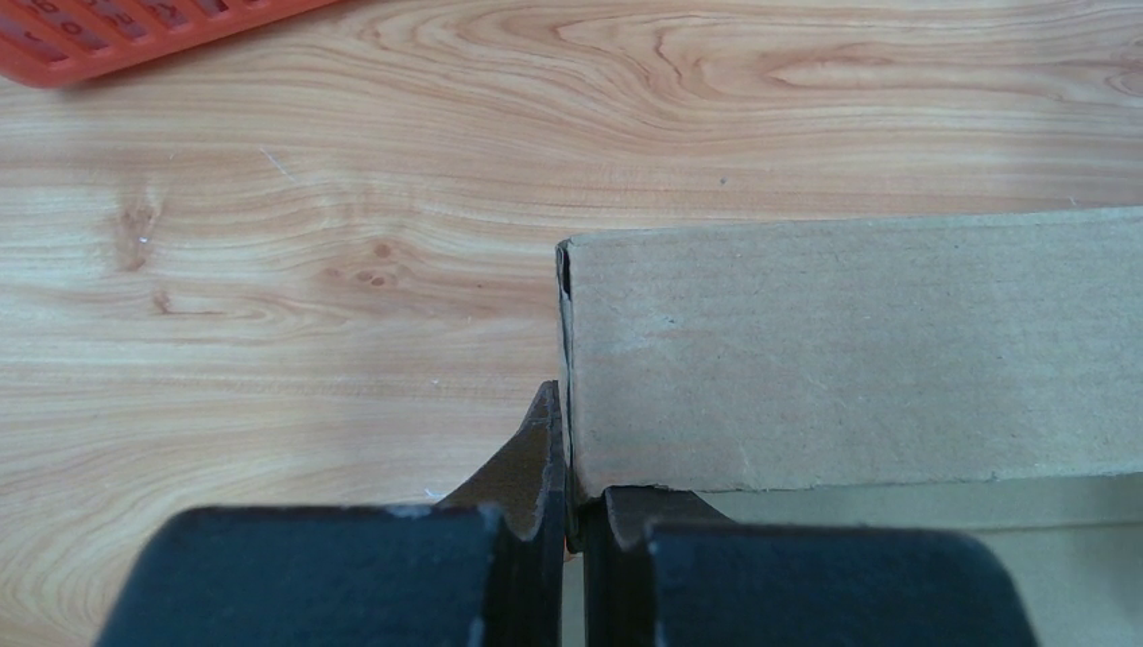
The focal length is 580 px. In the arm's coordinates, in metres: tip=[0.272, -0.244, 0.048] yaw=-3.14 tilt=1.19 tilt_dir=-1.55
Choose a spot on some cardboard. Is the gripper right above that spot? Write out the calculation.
Cardboard: at (851, 371)
Where the gripper would land: (576, 397)
Offset right in the picture ≈ 0.048 m
Offset up in the picture ≈ -0.004 m
Picture right, in the arm's axes = (cos(yaw), sin(yaw)) = (cos(-3.14), sin(-3.14)) = (-1.000, -0.002)
Picture up, in the arm's axes = (-sin(yaw), cos(yaw)) = (0.002, -1.000)
Move = offset right × picture right + offset up × picture up = 0.048 × (-1.000, -0.002) + (-0.004) × (0.002, -1.000) = (-0.048, 0.004) m
Target = tip + move = (0.272, -0.244) + (-0.048, 0.004) = (0.224, -0.240) m
Length of the move = √((-0.048)² + 0.004²) = 0.048 m
Lined up (within 0.02 m)? 0.048 ≥ 0.02, so no
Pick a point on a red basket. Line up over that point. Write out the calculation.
Red basket: at (69, 39)
Where the gripper would land: (576, 397)
Offset right in the picture ≈ -0.173 m
Offset up in the picture ≈ 0.121 m
Picture right, in the arm's axes = (cos(yaw), sin(yaw)) = (cos(-3.14), sin(-3.14)) = (-1.000, -0.002)
Picture up, in the arm's axes = (-sin(yaw), cos(yaw)) = (0.002, -1.000)
Move = offset right × picture right + offset up × picture up = -0.173 × (-1.000, -0.002) + 0.121 × (0.002, -1.000) = (0.173, -0.121) m
Target = tip + move = (0.272, -0.244) + (0.173, -0.121) = (0.445, -0.365) m
Length of the move = √(0.173² + (-0.121)²) = 0.211 m
Lined up to begin with (within 0.02 m)? 0.211 ≥ 0.02, so no
